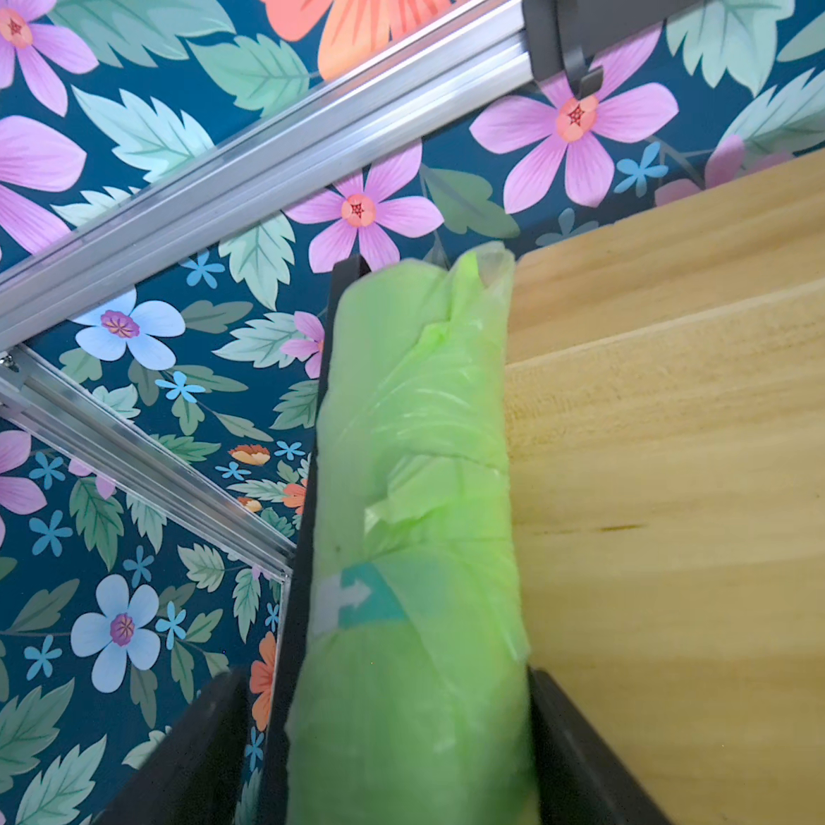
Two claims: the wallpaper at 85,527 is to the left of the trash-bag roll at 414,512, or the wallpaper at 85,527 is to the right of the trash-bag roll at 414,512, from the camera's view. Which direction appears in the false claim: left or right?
Right
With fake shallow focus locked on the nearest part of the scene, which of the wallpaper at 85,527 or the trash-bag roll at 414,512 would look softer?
The wallpaper
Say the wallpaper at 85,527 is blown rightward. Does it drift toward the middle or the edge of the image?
The middle
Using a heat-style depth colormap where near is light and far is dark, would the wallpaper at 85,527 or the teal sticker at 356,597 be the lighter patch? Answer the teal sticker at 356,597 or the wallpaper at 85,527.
The teal sticker
